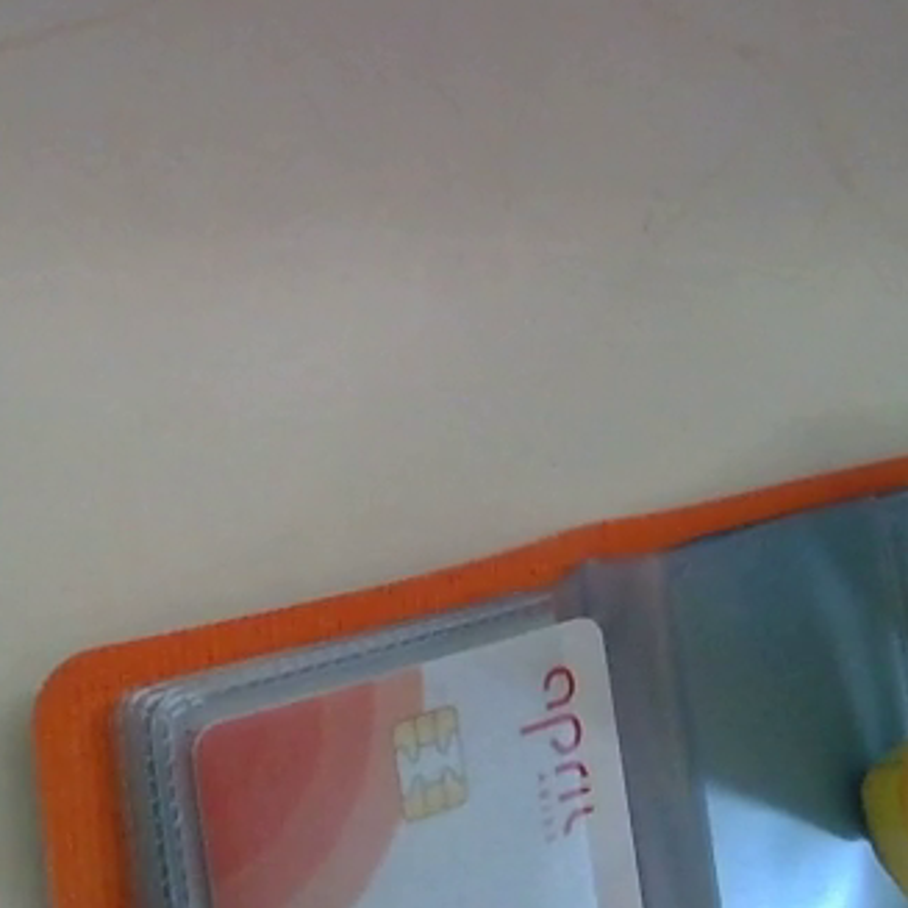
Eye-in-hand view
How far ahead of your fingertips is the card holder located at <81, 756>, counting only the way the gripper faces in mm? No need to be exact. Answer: ~21 mm
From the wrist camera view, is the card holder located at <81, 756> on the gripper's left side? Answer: yep
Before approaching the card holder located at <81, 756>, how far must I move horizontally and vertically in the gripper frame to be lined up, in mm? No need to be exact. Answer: left 30 mm, down 22 mm
